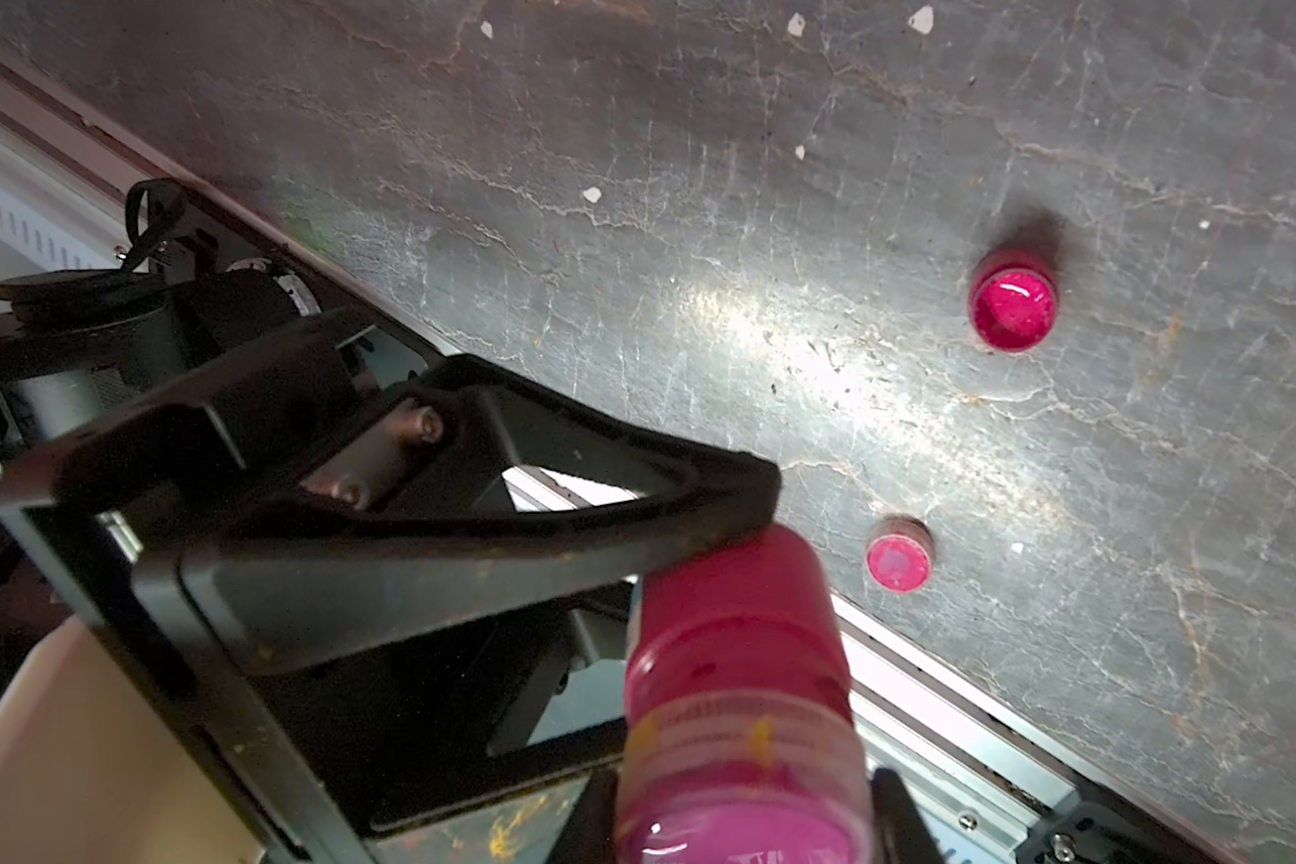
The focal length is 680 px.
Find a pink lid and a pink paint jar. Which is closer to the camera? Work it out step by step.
Pink lid: at (1013, 297), depth ≈ 25.4 cm
Pink paint jar: at (744, 818), depth ≈ 7.9 cm
Depths: 7.9 < 25.4
Answer: pink paint jar
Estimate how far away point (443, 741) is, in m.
0.127
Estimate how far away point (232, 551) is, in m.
0.092
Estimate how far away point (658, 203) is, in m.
0.313
